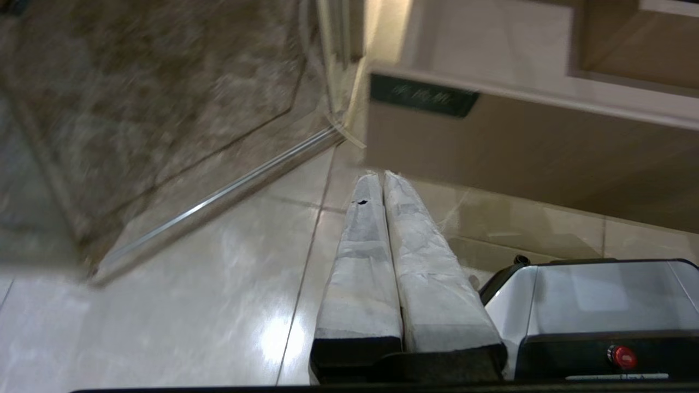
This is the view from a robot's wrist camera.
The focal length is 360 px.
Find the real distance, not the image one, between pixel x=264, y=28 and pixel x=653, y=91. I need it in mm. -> 748 mm
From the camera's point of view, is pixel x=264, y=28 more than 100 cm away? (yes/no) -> no
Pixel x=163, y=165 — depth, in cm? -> 72.6 cm
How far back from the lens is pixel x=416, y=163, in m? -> 0.470 m
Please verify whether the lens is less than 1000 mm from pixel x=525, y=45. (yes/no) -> yes
